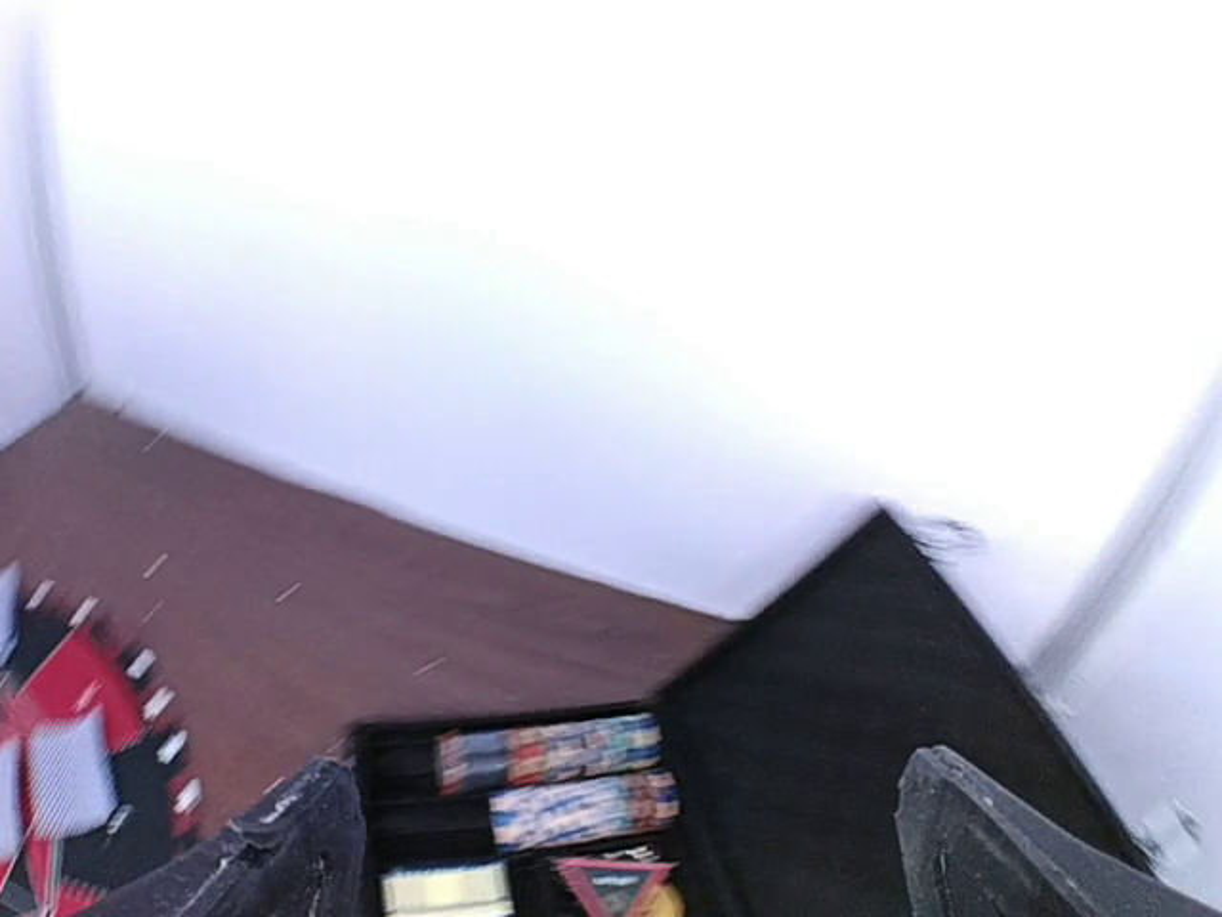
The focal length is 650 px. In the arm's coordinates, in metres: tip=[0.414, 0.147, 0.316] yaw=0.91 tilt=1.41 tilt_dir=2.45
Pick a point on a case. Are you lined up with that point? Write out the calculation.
Case: pixel (795, 726)
Where the gripper would land if lowered vertically: below the image
Gap right in the image: about 0.130 m
Gap up in the image: about 0.155 m
Image right, in the arm's axes = (cos(yaw), sin(yaw)) = (cos(0.91), sin(0.91)) = (0.614, 0.790)
Image up, in the arm's axes = (-sin(yaw), cos(yaw)) = (-0.790, 0.614)
Move = gap right * image right + gap up * image up = 0.130 * (0.614, 0.790) + 0.155 * (-0.790, 0.614) = (-0.043, 0.198) m
New position = tip + move = (0.414, 0.147) + (-0.043, 0.198) = (0.371, 0.345) m
Distance to move = sqrt((-0.043)^2 + 0.198^2) = 0.203 m
Lined up (within 0.02 m)? 0.203 >= 0.02, so no
